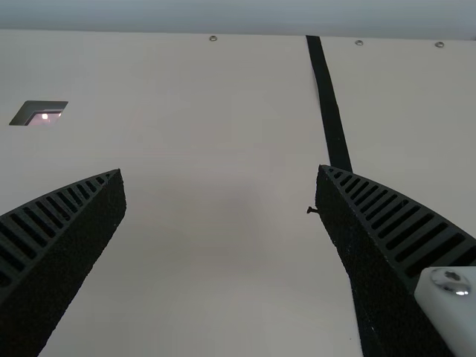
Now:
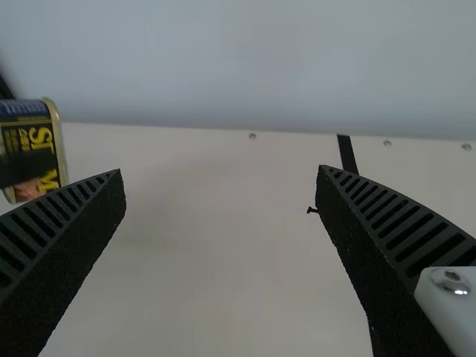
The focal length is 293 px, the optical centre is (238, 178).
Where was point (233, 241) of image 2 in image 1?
[193, 139]
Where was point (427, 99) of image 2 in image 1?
out of view
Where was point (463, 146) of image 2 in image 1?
[437, 44]
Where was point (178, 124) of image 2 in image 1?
[127, 30]
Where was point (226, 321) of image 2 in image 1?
[187, 215]
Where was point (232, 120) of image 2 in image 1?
[189, 22]
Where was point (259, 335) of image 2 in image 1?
[223, 226]
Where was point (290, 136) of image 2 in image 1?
[255, 37]
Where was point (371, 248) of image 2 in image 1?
on the gripper
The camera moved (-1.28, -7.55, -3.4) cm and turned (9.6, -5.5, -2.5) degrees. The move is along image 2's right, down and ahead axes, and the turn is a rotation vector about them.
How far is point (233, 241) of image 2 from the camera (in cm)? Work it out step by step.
Match in image 1: (193, 139)
Lens distortion: small
Without the rotation = (193, 139) rotated by (-9.6, 5.5, 2.5) degrees = (222, 187)
Shift in y = 187 - 241 = -54 px
Pixels from centre = 187 - 178 = 9 px
Depth = (focal length * move down - pixels from centre * move ahead) / shift = (293 * (-7.55) - 9 * (-3.4)) / (-54) = (-2212.15 - (-30.6)) / (-54) = -2181.55 / (-54) = 40.4 cm
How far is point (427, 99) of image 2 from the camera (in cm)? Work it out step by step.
Match in image 1: out of view, so can't triangulate
Depth by eye ~ 54.4 cm
